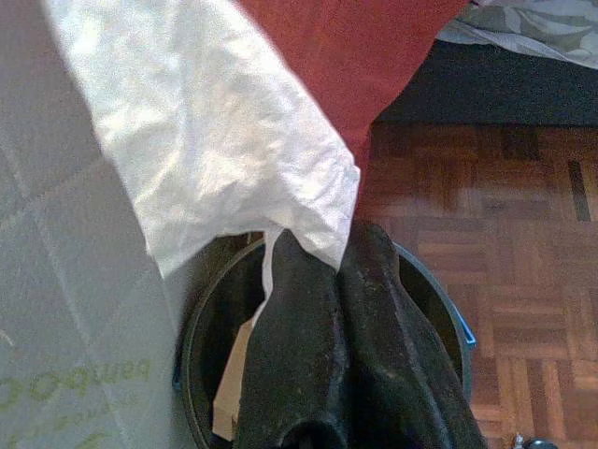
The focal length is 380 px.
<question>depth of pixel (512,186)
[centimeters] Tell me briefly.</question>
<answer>From the lens, pixel (512,186) is about 79.5 centimeters away.</answer>
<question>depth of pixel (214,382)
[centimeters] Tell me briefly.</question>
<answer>Looking through the camera, pixel (214,382) is about 44.5 centimeters away.</answer>
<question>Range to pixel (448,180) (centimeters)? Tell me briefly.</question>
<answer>In camera coordinates, pixel (448,180) has a depth of 80.1 centimeters.</answer>
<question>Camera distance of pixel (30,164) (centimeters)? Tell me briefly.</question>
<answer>The depth of pixel (30,164) is 21.4 centimeters.</answer>
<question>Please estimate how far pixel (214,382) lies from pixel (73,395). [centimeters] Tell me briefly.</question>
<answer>Pixel (73,395) lies at a distance from pixel (214,382) of about 19.7 centimeters.</answer>
